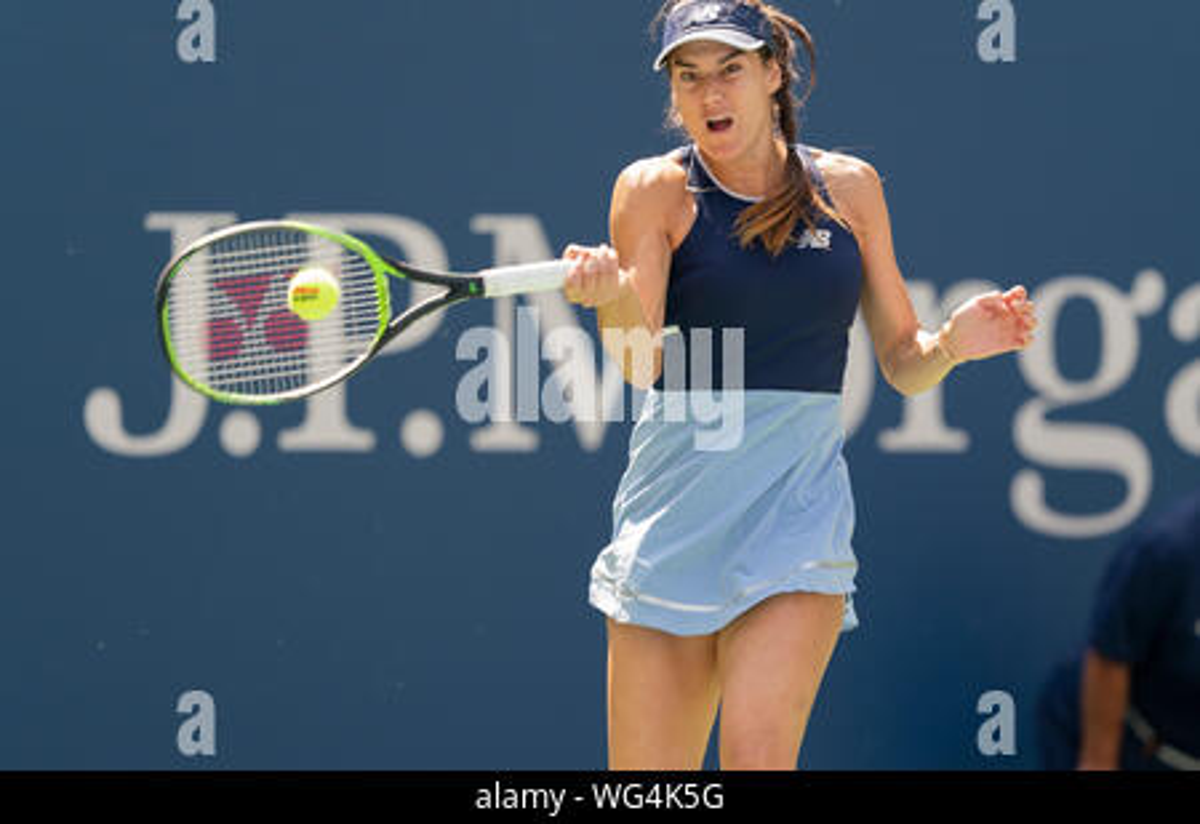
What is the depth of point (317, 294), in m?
5.980
